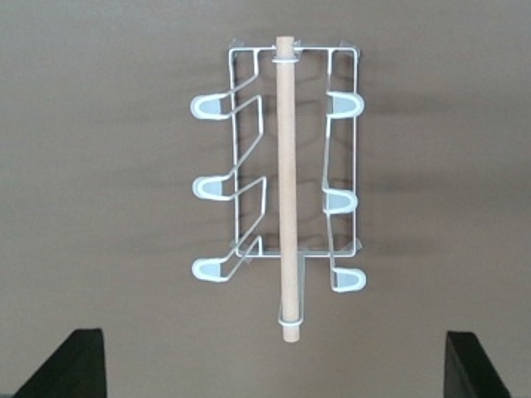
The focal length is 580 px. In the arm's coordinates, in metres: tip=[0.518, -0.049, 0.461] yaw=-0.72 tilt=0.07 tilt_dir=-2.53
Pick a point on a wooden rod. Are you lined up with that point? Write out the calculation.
Wooden rod: pixel (284, 42)
Going straight down, the gripper lands at: (309, 138)
Error right in the picture ≈ -0.013 m
Error up in the picture ≈ 0.097 m
Picture right, in the arm's axes = (cos(yaw), sin(yaw)) = (cos(-0.72), sin(-0.72)) = (0.752, -0.659)
Picture up, in the arm's axes = (-sin(yaw), cos(yaw)) = (0.659, 0.752)
Move = error right · picture right + error up · picture up = -0.013 · (0.752, -0.659) + 0.097 · (0.659, 0.752) = (0.054, 0.082) m
New position = tip + move = (0.518, -0.049) + (0.054, 0.082) = (0.572, 0.033) m
Length of the move = √(0.054² + 0.082²) = 0.098 m
Lined up (within 0.02 m)? 0.098 ≥ 0.02, so no
